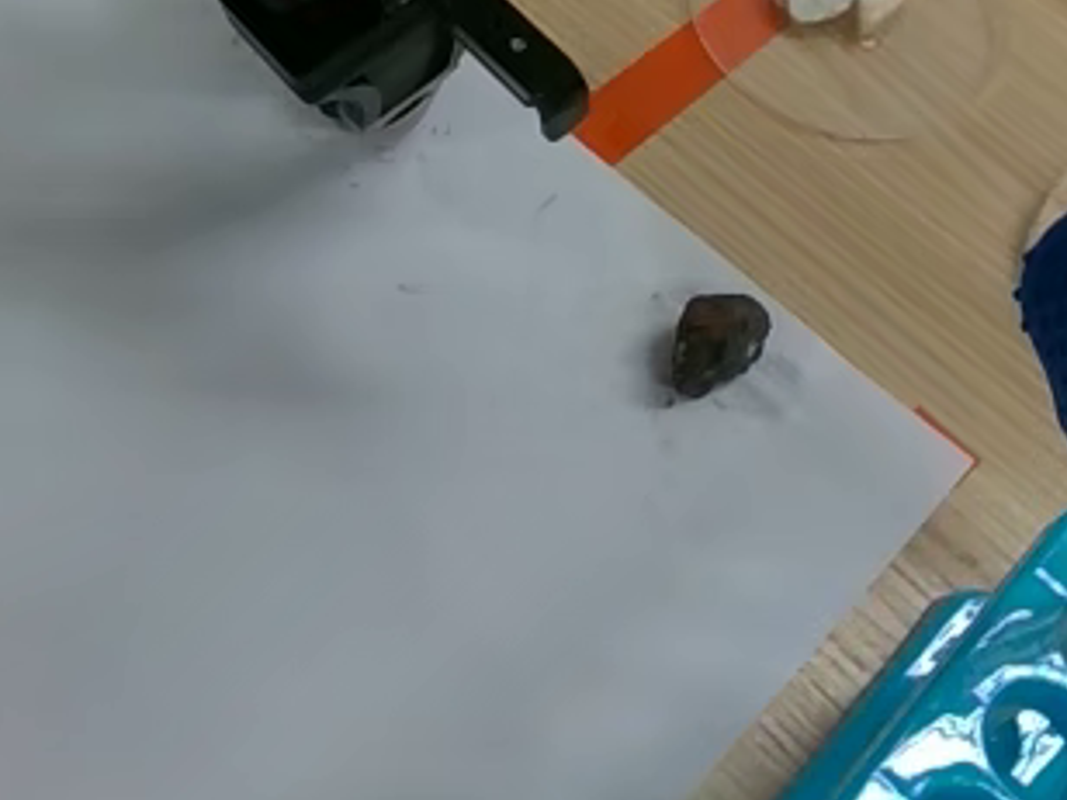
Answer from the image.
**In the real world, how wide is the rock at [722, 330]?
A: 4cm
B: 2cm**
B

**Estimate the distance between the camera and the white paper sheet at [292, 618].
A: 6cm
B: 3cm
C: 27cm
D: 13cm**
C

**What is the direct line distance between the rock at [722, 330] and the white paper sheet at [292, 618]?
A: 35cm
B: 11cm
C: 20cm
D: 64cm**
B

